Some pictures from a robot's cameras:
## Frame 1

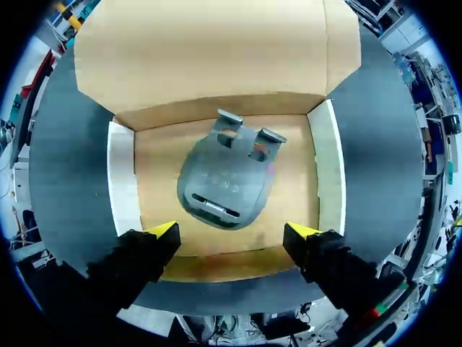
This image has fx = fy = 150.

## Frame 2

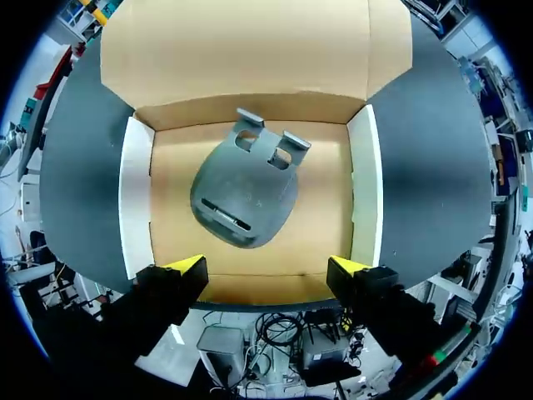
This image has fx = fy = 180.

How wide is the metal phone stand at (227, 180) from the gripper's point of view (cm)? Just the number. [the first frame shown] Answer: 7.8
